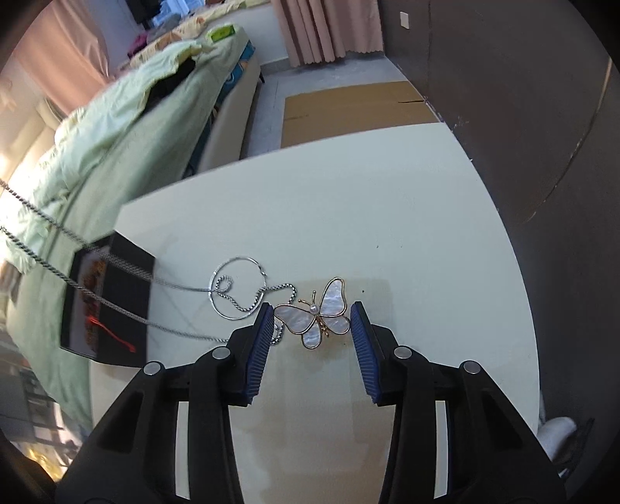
Operator: Compared with the spot at pixel <295, 86>, is the spot at pixel <333, 384> farther from the camera? Yes or no?
Robot: no
Operator: Is the distance from the camera to the spot at pixel <384, 57> smaller than the distance from the camera to the spot at pixel <194, 230>? Yes or no?
Robot: no
Operator: Estimate how far from the lens the spot at pixel <484, 230> is.
Robot: 14.6 cm
Operator: For the log: distance between the spot at pixel <295, 86> and the spot at pixel <194, 230>?
Robot: 134.5 cm
